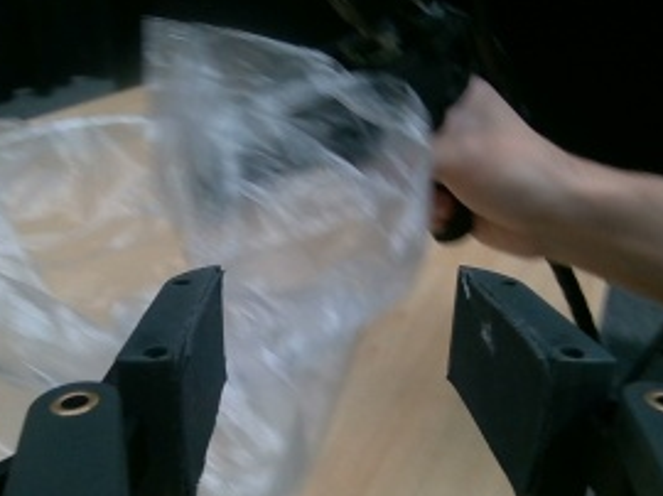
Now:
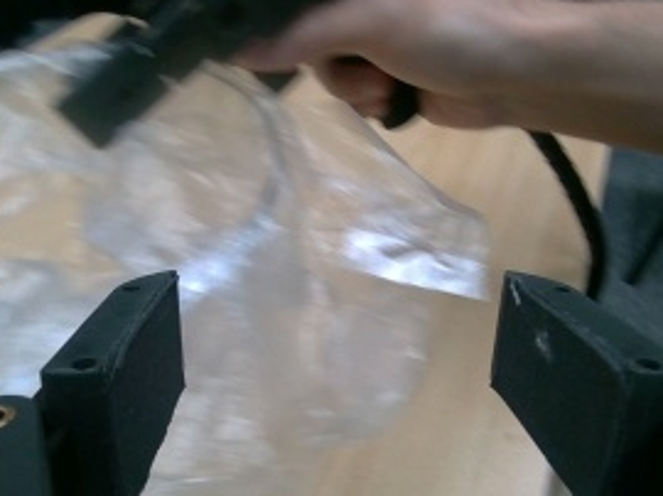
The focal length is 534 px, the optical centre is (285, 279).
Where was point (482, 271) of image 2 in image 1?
hidden
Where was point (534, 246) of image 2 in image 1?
hidden
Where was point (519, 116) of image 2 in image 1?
[552, 251]
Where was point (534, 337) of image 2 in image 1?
on the gripper
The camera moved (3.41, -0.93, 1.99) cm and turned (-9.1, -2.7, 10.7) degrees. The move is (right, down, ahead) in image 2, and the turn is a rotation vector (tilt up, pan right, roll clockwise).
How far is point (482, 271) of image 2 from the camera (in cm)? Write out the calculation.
Same point in image 1: hidden, so can't triangulate
Depth ≈ 33.9 cm
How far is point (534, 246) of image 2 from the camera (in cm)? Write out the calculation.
Same point in image 1: hidden, so can't triangulate
Depth ≈ 35.2 cm
